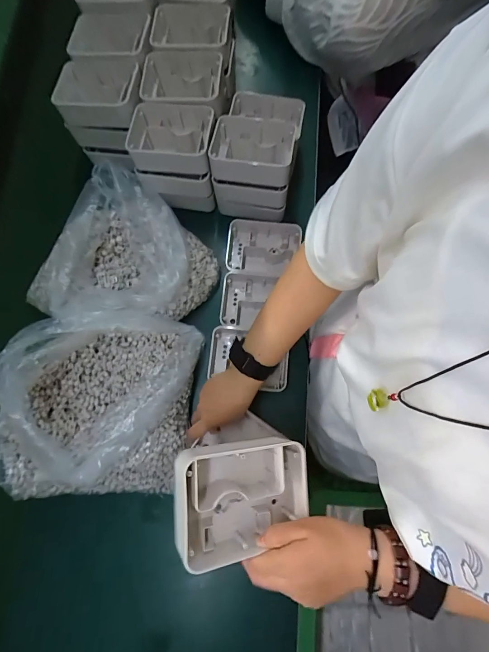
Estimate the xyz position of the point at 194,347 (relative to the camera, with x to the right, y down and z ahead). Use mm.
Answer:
(-79, 37, 512)

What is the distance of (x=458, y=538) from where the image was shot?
7.61 inches

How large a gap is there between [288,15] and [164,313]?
60.6cm

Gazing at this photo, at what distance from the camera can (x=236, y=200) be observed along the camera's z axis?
1.902ft

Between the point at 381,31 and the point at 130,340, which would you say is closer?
the point at 130,340

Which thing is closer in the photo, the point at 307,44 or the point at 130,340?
the point at 130,340

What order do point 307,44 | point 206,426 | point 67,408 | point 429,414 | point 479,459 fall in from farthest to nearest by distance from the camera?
point 307,44 > point 67,408 > point 206,426 > point 429,414 > point 479,459

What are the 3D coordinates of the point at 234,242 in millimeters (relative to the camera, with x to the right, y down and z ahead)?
(-19, -152, 607)

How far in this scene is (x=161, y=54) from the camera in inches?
21.87

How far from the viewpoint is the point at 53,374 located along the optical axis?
48.4 cm

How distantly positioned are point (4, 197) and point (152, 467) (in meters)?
0.815

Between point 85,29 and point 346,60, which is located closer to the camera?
point 85,29

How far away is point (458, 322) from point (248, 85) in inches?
30.24

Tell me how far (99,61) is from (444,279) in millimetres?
648

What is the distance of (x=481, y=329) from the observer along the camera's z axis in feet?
0.561

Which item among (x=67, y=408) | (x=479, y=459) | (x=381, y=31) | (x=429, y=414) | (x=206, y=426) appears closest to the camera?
(x=479, y=459)

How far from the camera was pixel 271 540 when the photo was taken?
289 mm

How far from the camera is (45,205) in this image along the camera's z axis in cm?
90.1

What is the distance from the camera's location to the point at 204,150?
50.9cm

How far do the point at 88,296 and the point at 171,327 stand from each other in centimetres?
13.9

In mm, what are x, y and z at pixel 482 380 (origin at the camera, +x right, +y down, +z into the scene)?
(129, 30, 171)

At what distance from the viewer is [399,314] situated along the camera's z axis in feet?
0.733

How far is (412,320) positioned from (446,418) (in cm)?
6.5
